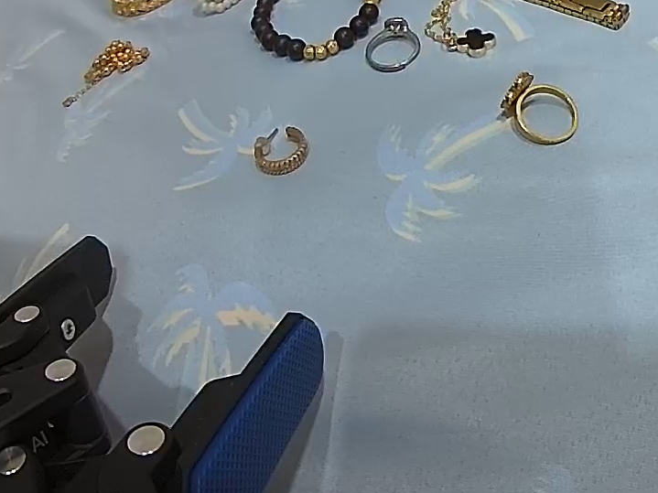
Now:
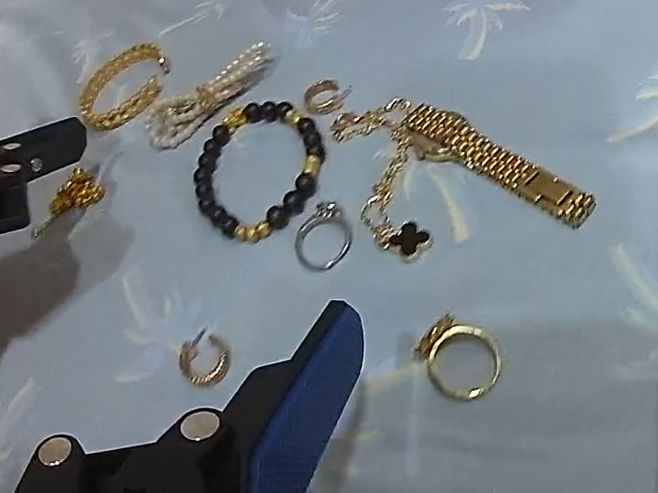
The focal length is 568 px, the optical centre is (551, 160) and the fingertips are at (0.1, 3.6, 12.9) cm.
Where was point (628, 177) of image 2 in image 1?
out of view
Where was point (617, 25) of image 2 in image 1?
out of view
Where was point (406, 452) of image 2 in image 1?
[495, 208]
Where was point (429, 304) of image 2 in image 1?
[502, 81]
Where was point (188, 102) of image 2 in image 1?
out of view
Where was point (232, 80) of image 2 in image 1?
out of view
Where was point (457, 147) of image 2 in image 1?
out of view
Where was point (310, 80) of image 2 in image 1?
out of view
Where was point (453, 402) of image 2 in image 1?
[541, 147]
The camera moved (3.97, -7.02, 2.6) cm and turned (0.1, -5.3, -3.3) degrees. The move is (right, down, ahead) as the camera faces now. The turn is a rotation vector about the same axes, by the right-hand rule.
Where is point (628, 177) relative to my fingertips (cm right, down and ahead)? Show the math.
In image 1: out of view, so can't triangulate
Estimated depth ≈ 19.6 cm
Right of the camera = (x - centre x) × depth / focal length = (628 - 551) × 19.6 / 568 = 2.7 cm
Down from the camera = (y - centre y) × depth / focal length = (177 - 160) × 19.6 / 568 = 0.6 cm
Offset = (right, down, depth) - fingertips = (2.7, 0.6, 19.6) - (0.1, 3.6, 12.9) = (2.6, -3.0, 6.7) cm
Between the fingers? no
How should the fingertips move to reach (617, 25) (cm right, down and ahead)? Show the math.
In image 1: out of view, so can't triangulate
Estimated depth ≈ 25.5 cm
Right of the camera ≈ 3.0 cm
Down from the camera ≈ -6.3 cm
Offset = (right, down, depth) - fingertips = (3.0, -6.3, 25.5) - (0.1, 3.6, 12.9) = (2.9, -9.9, 12.6) cm
Between the fingers? no
